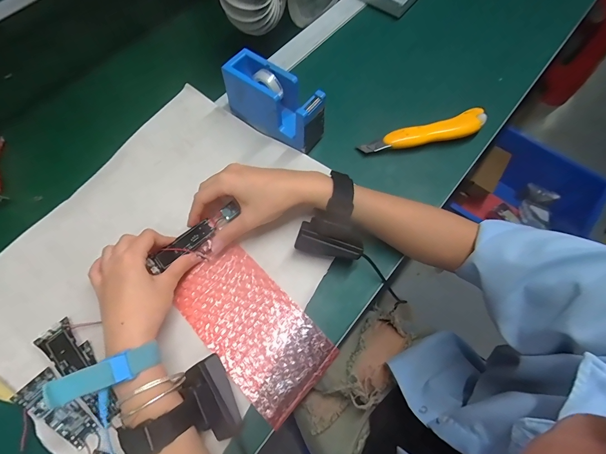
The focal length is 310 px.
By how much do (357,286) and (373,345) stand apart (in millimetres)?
190

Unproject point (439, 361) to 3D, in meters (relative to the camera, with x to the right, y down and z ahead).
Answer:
(0.198, 0.195, 0.449)

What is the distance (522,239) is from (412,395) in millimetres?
257

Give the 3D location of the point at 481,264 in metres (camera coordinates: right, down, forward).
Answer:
(0.170, 0.036, 0.294)

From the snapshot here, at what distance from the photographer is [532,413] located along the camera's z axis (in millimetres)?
240

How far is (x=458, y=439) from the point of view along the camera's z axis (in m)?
0.290

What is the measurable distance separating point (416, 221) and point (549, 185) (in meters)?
1.108

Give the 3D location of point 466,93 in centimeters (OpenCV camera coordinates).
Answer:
(30.3, -24.8, 57.4)

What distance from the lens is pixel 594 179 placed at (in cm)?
100.8

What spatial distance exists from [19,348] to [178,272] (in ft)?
0.592

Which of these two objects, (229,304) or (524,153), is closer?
(229,304)

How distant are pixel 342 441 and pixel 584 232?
1287 millimetres

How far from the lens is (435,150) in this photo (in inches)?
16.67

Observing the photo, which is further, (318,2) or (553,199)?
(553,199)

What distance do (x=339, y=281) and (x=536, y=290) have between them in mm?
181

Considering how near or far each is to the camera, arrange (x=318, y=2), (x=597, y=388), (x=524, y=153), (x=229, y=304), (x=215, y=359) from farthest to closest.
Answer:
(x=524, y=153) → (x=318, y=2) → (x=229, y=304) → (x=215, y=359) → (x=597, y=388)

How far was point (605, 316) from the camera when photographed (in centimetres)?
21.7

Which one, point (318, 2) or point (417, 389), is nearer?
point (417, 389)

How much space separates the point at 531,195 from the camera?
117.9cm

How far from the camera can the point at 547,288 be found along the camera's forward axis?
0.254m

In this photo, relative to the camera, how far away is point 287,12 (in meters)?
0.459

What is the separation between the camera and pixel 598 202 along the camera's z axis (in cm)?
107.5

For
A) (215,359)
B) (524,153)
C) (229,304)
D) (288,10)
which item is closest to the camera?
(215,359)
